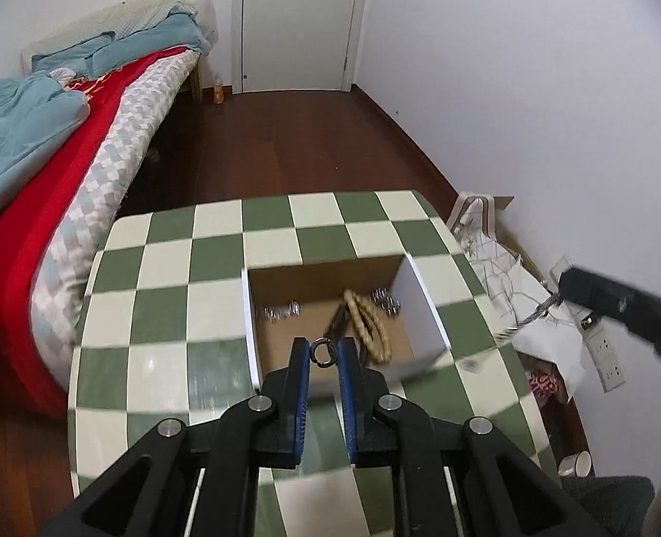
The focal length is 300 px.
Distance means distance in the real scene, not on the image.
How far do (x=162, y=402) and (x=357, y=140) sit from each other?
1.608m

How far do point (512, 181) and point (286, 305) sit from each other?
95.7 centimetres

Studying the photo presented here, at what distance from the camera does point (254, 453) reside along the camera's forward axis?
63mm

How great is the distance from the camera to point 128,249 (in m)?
0.363

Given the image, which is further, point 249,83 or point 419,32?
point 249,83

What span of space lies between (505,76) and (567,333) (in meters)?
0.878

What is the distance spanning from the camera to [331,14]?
153.5 cm

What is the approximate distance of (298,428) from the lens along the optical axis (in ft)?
0.243

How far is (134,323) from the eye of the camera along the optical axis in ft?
0.978

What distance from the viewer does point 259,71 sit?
5.926 feet

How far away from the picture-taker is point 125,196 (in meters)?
0.513

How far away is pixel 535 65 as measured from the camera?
612 millimetres

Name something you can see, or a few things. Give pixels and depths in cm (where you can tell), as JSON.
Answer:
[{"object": "desk", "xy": [166, 278], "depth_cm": 34.4}, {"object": "small dark metal ring", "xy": [321, 352]}, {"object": "thin silvery chain", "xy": [528, 320]}]

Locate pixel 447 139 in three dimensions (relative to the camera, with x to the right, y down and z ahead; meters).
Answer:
(0.544, -0.594, 1.196)

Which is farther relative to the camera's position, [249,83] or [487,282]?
[249,83]

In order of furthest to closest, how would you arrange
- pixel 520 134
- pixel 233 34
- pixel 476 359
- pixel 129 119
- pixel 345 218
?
pixel 233 34, pixel 520 134, pixel 129 119, pixel 345 218, pixel 476 359

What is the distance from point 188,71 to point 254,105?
0.715 metres

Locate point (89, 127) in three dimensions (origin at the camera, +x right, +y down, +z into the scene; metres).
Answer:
(-0.627, -0.371, 0.513)
